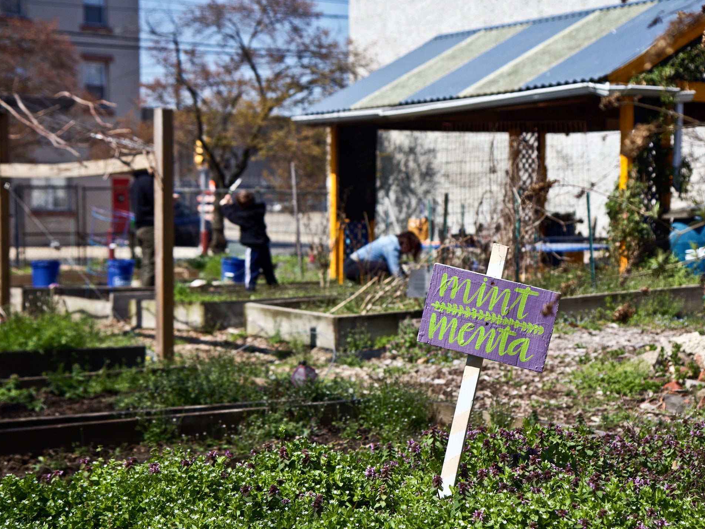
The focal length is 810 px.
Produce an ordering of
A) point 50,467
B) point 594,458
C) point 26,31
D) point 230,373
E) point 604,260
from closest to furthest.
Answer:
point 594,458, point 50,467, point 230,373, point 604,260, point 26,31

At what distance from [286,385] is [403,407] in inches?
42.5

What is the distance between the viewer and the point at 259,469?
3712 millimetres

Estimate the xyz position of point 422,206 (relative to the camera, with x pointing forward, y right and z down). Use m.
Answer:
(19.90, 1.72, -1.43)

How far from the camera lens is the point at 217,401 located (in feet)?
19.4

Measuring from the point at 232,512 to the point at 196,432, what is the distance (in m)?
2.16

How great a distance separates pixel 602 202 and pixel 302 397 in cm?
1196

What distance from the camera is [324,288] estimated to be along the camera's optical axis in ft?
37.8

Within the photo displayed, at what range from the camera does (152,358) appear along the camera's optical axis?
7.58 meters

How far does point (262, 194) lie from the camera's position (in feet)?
75.7

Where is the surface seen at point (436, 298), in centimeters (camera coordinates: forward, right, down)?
(363, 38, 15)

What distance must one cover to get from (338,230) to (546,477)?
9935 millimetres

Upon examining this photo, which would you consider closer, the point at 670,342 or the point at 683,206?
the point at 670,342

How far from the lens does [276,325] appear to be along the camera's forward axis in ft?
29.8

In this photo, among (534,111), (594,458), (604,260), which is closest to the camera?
(594,458)

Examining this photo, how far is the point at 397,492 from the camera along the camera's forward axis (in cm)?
341

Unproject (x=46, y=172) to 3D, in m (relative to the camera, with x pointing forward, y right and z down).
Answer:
(8.78, -3.31, -0.99)

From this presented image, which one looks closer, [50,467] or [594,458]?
[594,458]

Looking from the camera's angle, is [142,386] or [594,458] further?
[142,386]

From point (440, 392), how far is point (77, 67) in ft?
98.8

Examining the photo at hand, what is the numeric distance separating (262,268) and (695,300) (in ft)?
19.4

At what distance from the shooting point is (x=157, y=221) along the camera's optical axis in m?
7.48

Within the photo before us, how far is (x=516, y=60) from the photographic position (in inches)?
496
